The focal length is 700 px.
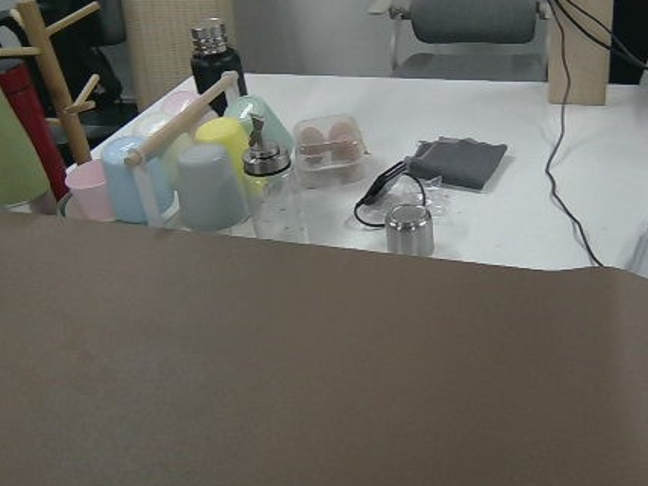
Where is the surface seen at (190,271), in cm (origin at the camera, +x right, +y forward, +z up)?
(-13.1, 70.8, -2.8)

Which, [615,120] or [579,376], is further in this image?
[615,120]

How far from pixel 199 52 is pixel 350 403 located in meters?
0.628

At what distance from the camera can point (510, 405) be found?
51.4 cm

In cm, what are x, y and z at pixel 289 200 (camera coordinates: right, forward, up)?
(-3.7, 78.3, 4.7)

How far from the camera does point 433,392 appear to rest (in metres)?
0.535

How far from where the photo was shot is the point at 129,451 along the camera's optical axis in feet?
1.742

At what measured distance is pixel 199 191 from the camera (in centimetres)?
79.5

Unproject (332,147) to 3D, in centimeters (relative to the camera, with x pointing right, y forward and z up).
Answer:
(1.2, 101.9, 13.8)

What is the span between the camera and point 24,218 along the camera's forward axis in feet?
2.759

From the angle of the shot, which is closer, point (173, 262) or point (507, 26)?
point (173, 262)

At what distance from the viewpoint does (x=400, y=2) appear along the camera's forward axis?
234.5cm

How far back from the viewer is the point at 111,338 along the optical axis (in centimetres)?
64.1

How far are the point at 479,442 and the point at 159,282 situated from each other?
1.164ft

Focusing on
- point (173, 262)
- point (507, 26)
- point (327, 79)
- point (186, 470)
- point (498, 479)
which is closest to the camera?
point (498, 479)

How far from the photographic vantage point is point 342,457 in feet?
1.633

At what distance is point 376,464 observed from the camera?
1.607ft

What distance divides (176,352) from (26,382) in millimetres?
123

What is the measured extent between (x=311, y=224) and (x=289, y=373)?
39.0 cm

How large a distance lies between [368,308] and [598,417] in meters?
0.215

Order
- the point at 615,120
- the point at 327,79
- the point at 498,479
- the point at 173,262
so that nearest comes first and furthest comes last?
the point at 498,479, the point at 173,262, the point at 615,120, the point at 327,79

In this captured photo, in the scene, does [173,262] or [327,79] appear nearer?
[173,262]

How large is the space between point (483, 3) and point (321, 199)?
146.3 centimetres
